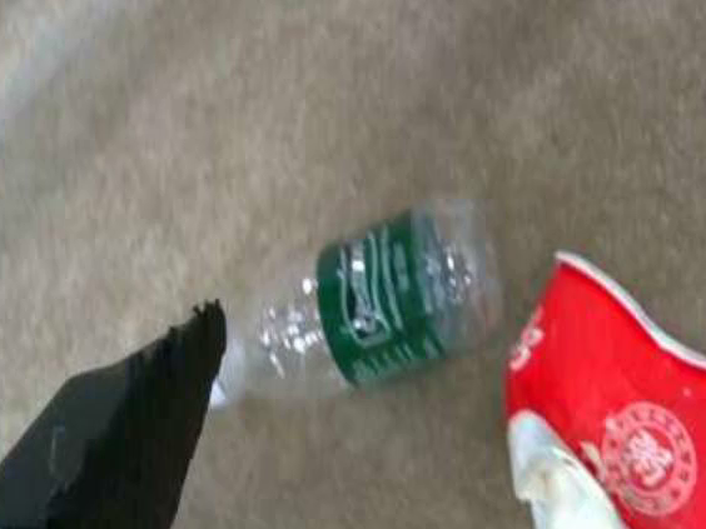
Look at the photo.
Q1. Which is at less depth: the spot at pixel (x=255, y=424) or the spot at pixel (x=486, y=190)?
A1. spot at pixel (x=486, y=190)

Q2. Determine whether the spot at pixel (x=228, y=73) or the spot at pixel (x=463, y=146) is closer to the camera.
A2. spot at pixel (x=463, y=146)

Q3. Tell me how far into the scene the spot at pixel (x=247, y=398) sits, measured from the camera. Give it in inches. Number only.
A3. 16.3

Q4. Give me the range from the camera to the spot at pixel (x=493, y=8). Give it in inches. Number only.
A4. 15.2

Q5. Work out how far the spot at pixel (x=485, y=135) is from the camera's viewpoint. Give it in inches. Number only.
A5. 14.2

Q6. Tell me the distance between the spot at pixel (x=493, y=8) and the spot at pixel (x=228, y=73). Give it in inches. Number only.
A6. 7.8

